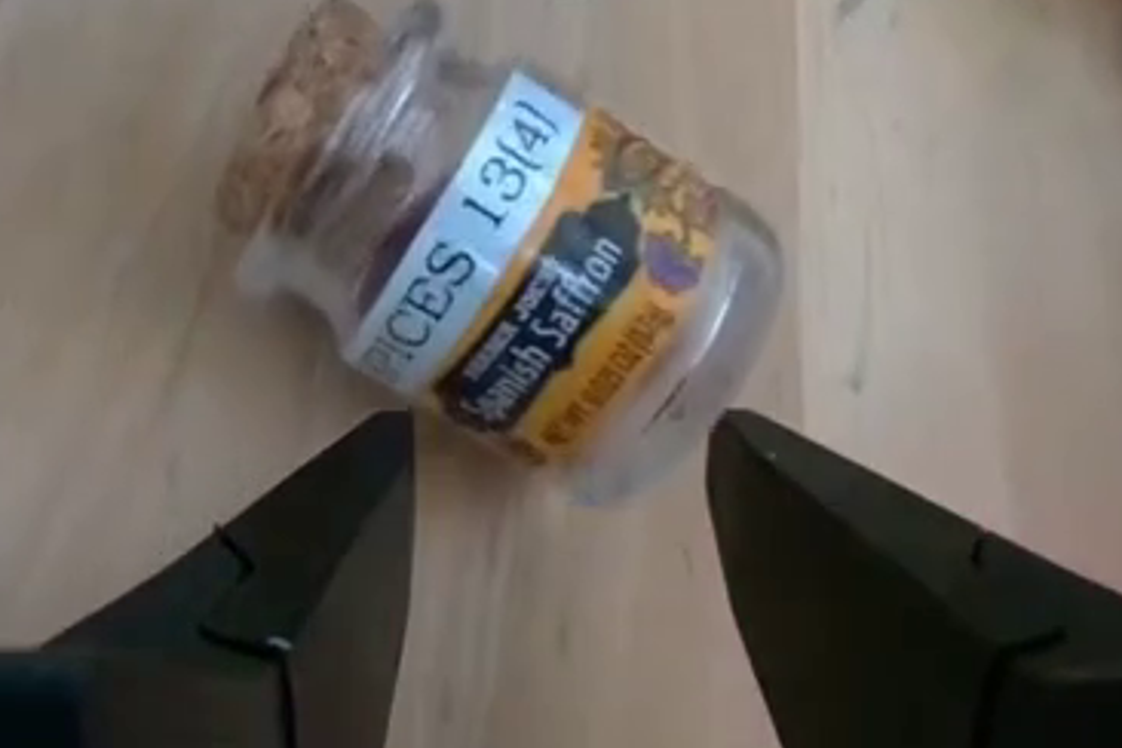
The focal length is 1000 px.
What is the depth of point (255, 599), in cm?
6.5
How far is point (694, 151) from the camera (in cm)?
17.5
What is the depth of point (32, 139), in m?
0.121
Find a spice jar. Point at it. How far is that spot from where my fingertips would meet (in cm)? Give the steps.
Where the fingertips would meet: at (558, 446), depth ≈ 10.9 cm
Spice jar: at (528, 268), depth ≈ 10.0 cm
Forward = object depth − fingertip depth = 10.0 − 10.9 = -0.9 cm
Right of the fingertips ≈ -0.4 cm
Down from the fingertips ≈ -1.9 cm
Distance = √(forward² + right² + down²) = √((-0.9)² + (-0.4)² + (-1.9)²) = 2.1 cm
